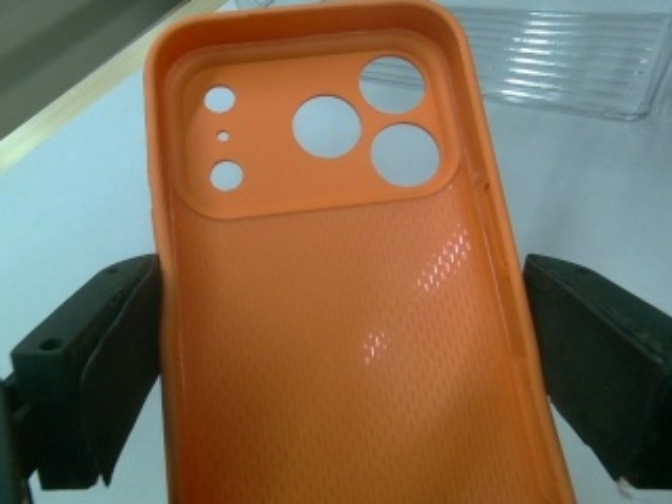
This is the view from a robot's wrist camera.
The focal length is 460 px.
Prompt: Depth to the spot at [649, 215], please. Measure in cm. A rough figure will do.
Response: 20 cm

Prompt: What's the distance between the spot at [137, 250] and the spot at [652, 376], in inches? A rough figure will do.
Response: 9 in

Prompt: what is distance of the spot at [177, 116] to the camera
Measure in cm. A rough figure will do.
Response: 10 cm

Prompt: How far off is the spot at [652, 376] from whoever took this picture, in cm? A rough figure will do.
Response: 6 cm

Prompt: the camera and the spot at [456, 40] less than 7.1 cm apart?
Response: no

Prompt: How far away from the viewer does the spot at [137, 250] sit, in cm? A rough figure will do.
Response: 24 cm

